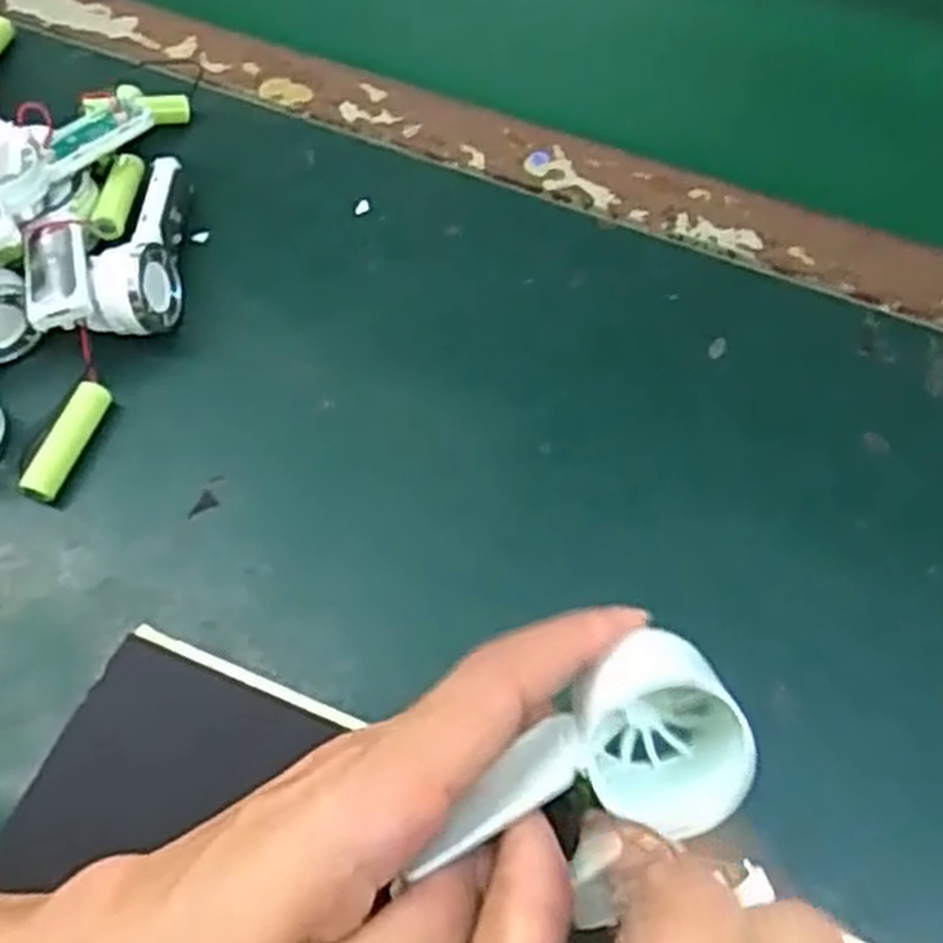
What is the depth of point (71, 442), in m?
0.414
